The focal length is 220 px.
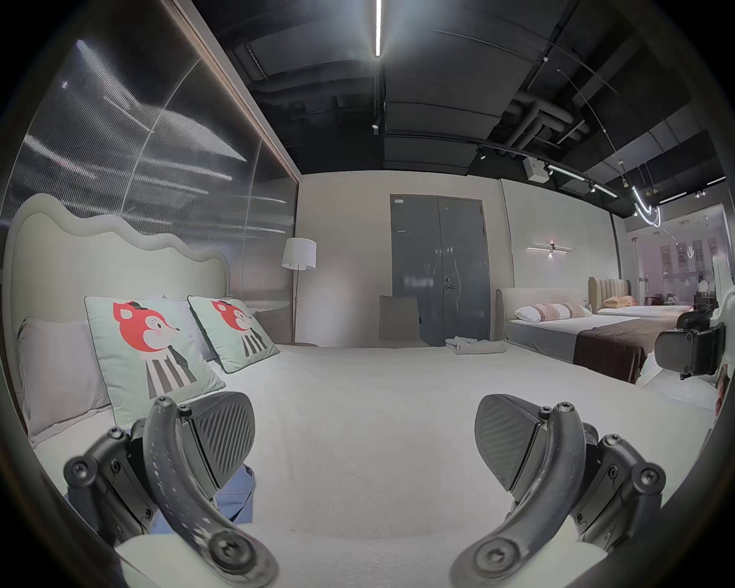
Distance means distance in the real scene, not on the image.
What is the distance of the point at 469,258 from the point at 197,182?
321.2cm

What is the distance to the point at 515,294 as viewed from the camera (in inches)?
104.63

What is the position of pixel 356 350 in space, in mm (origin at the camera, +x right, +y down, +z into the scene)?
(-70, 333, 1242)

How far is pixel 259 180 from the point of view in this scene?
191.3cm

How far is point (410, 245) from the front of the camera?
2930 millimetres

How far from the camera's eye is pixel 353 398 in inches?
24.31

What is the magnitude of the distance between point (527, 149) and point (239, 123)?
4.504 metres

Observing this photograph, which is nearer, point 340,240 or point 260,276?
point 260,276

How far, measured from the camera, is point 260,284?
2076 mm

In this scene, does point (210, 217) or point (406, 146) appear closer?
point (210, 217)

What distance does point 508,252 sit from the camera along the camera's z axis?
288.2 centimetres

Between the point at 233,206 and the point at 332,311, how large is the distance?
1788 millimetres

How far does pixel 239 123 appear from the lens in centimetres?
134.7

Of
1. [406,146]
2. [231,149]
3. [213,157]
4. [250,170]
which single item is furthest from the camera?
[406,146]

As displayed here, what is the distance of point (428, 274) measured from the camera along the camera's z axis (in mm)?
2910

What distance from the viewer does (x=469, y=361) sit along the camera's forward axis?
931 millimetres

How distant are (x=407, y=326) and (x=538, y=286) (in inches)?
100.20

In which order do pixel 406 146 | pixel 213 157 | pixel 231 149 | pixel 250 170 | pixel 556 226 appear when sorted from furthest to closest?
pixel 556 226 > pixel 406 146 > pixel 250 170 > pixel 231 149 > pixel 213 157

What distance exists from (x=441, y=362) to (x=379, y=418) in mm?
569

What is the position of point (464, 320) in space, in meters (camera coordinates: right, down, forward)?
(1.370, 0.375, 2.882)

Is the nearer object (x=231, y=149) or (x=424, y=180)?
(x=231, y=149)

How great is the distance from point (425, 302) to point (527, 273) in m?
1.785

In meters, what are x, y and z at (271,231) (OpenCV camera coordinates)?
(-1.118, -0.719, 2.289)
